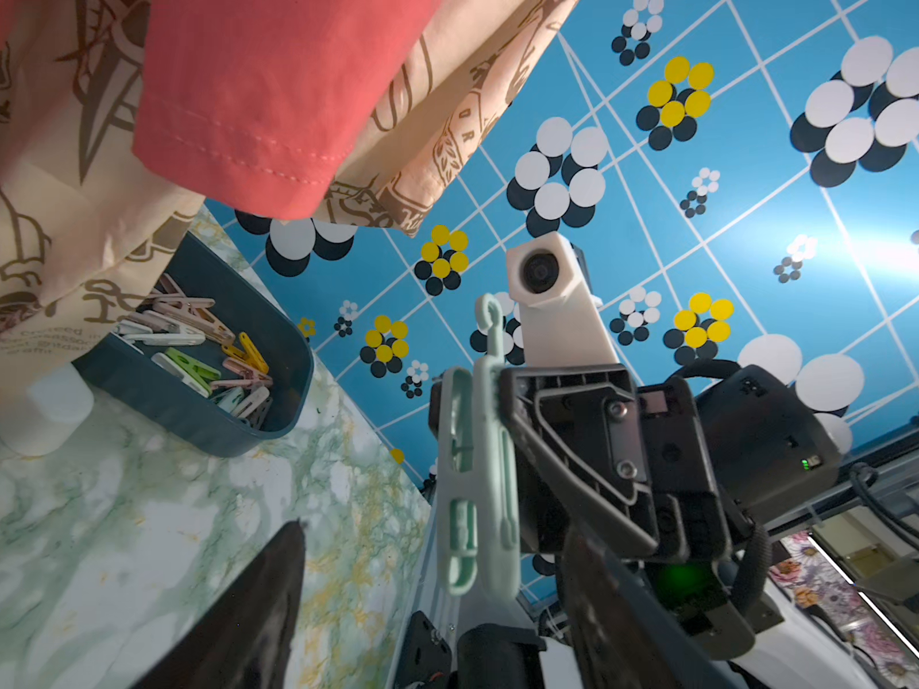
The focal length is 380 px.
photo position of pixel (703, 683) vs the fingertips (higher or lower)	lower
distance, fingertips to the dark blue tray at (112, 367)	0.326 metres
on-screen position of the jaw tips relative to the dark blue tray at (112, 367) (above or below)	below
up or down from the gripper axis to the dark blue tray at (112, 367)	down
